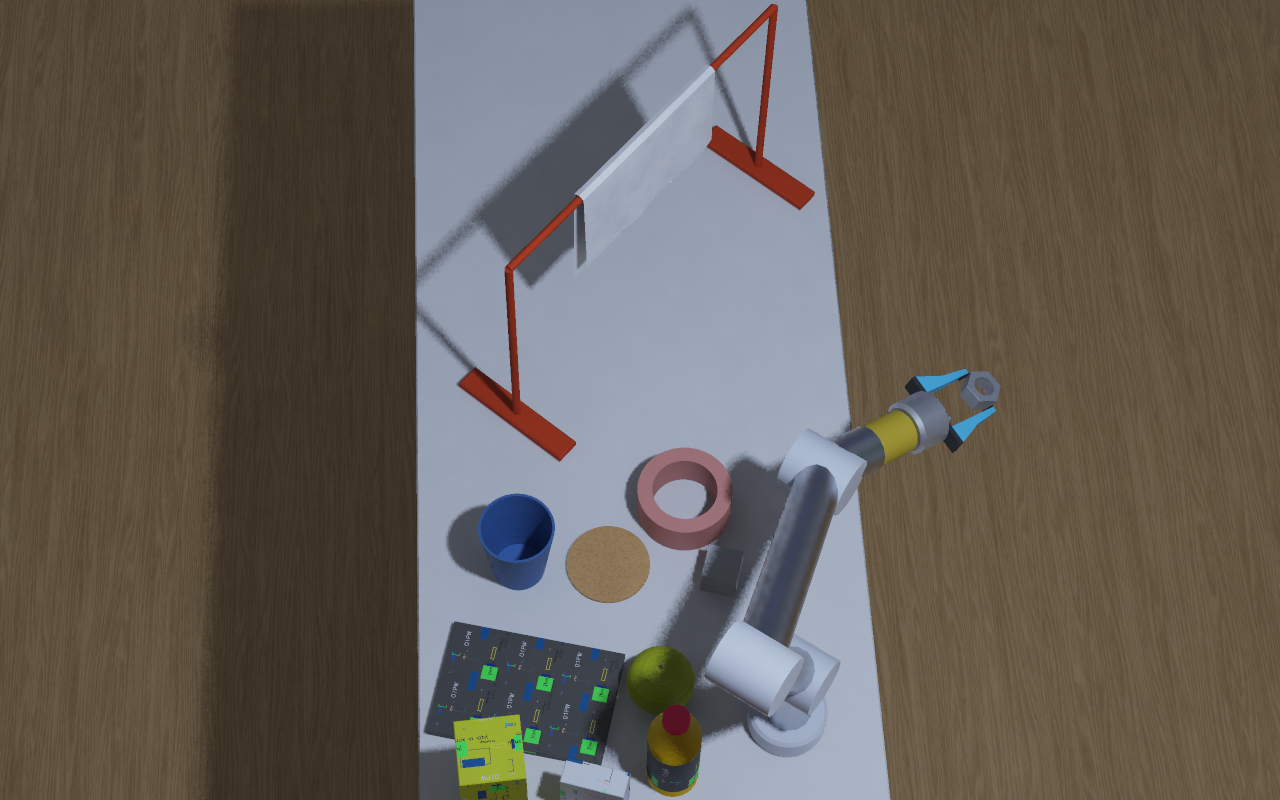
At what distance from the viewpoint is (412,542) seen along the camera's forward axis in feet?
12.83

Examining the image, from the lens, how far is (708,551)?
2.82 metres

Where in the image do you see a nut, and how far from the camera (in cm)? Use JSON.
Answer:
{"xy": [974, 396], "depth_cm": 276.3}

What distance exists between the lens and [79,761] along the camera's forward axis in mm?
3722

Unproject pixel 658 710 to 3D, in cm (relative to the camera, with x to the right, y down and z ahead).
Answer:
(2.1, 34.5, 272.0)

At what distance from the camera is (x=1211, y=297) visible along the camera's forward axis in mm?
4158

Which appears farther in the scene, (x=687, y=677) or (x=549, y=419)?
(x=549, y=419)

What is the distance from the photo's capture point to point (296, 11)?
174.15 inches

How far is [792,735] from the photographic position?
271.4 centimetres

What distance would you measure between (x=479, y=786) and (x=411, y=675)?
1.28 m

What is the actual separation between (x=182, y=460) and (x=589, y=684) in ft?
4.62

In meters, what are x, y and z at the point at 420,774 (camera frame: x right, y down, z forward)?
(-0.244, 0.417, 2.722)

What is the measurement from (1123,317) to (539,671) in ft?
5.61

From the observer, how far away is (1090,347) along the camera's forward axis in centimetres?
410.6

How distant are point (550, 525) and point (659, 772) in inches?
12.24

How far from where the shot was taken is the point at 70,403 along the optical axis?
13.200ft

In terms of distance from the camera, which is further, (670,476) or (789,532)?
(670,476)

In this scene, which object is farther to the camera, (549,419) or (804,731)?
(549,419)
